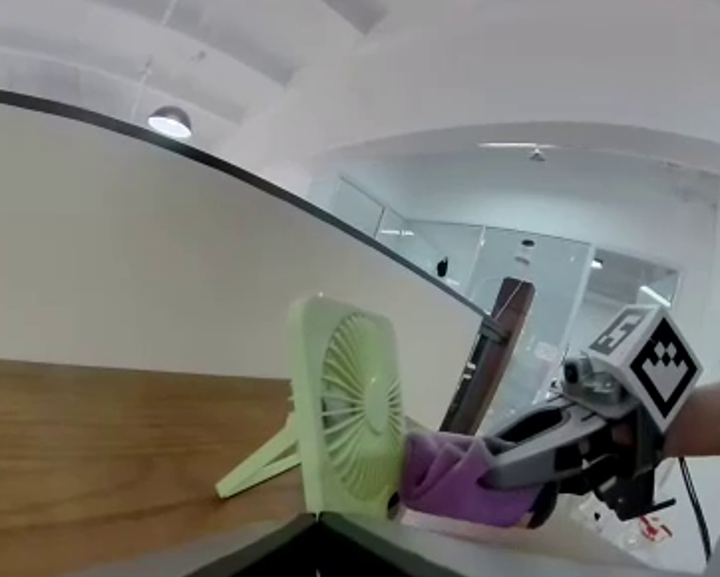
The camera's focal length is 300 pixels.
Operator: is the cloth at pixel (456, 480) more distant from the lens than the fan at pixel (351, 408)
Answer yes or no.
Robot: Yes
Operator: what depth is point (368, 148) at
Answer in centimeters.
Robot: 274.9
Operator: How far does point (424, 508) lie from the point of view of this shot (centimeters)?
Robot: 18.6
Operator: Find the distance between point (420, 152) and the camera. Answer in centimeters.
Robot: 259.4
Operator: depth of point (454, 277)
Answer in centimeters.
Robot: 397.5
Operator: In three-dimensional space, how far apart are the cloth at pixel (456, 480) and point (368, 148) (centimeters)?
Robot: 292.7
